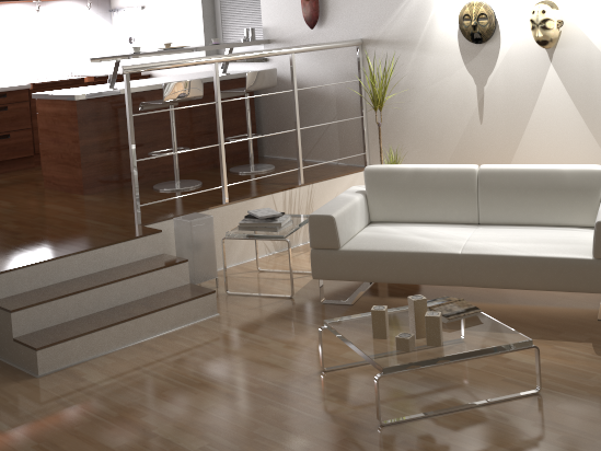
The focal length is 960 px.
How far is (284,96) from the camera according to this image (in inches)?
332

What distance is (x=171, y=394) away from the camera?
4.77 meters

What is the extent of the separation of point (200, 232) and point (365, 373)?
5.94 ft

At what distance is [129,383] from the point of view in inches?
194

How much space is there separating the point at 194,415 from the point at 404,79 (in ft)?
12.2

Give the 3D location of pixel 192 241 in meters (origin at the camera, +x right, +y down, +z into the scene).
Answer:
(-0.70, 0.10, 6.25)

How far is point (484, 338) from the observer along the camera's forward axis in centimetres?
454

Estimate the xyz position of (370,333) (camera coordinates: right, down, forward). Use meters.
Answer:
(0.33, 0.49, 4.69)

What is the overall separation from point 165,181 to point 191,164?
15.6 inches

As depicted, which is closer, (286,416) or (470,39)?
(286,416)

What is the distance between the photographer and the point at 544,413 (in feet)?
14.3

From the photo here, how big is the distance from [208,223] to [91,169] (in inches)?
63.7

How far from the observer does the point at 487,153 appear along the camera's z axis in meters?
7.04

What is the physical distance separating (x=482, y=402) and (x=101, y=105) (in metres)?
4.17

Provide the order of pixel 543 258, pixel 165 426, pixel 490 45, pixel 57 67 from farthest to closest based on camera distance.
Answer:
pixel 57 67, pixel 490 45, pixel 543 258, pixel 165 426

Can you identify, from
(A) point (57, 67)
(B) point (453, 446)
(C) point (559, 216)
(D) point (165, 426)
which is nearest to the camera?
(B) point (453, 446)

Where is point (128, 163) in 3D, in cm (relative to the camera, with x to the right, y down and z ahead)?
(-139, -49, 772)

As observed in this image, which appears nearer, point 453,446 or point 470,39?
point 453,446

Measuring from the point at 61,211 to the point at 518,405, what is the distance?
372 centimetres

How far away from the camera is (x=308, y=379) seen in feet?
16.0

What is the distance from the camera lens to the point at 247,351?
527 cm

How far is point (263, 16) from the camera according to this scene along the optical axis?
27.5 ft

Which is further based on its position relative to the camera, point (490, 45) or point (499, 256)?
point (490, 45)
